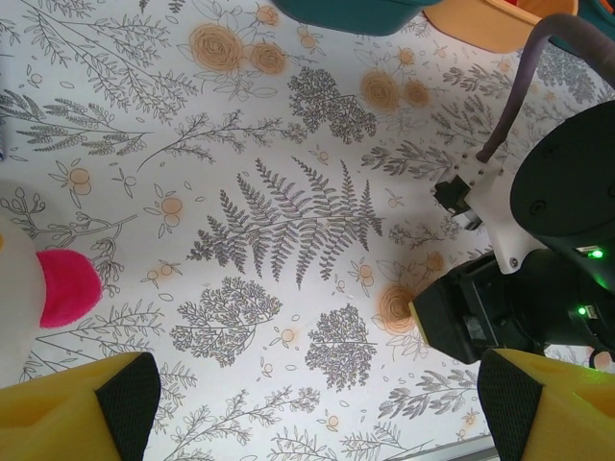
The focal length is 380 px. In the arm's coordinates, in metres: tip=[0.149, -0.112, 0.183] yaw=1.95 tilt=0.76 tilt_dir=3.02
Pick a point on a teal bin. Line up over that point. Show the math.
Teal bin: at (357, 16)
Spot straight below the gripper: (209, 330)
Offset right in the image ≈ 0.102 m
Offset up in the image ≈ 0.245 m
Image right, in the arm's axes = (cos(yaw), sin(yaw)) = (cos(1.95), sin(1.95)) = (-0.370, 0.929)
Image up, in the arm's axes = (-sin(yaw), cos(yaw)) = (-0.929, -0.370)
Move = offset right * image right + offset up * image up = 0.102 * (-0.370, 0.929) + 0.245 * (-0.929, -0.370) = (-0.265, 0.004) m
Target = tip + move = (0.149, -0.112) + (-0.265, 0.004) = (-0.116, -0.108) m
Distance to move = sqrt((-0.265)^2 + 0.004^2) = 0.265 m
Already lined up (within 0.02 m)? 0.265 >= 0.02, so no
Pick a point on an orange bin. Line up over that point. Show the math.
Orange bin: at (496, 26)
Spot straight below the gripper: (209, 330)
Offset right in the image ≈ 0.250 m
Offset up in the image ≈ 0.275 m
Image right, in the arm's axes = (cos(yaw), sin(yaw)) = (cos(1.95), sin(1.95)) = (-0.370, 0.929)
Image up, in the arm's axes = (-sin(yaw), cos(yaw)) = (-0.929, -0.370)
Move = offset right * image right + offset up * image up = 0.250 * (-0.370, 0.929) + 0.275 * (-0.929, -0.370) = (-0.348, 0.131) m
Target = tip + move = (0.149, -0.112) + (-0.348, 0.131) = (-0.199, 0.019) m
Distance to move = sqrt((-0.348)^2 + 0.131^2) = 0.372 m
Already lined up (within 0.02 m)? 0.372 >= 0.02, so no
